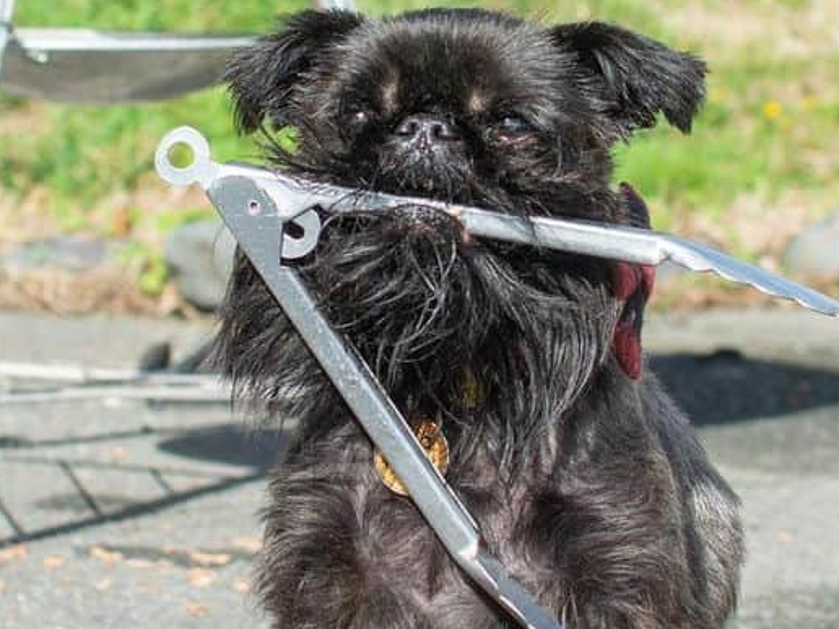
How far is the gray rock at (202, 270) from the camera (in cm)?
589.8
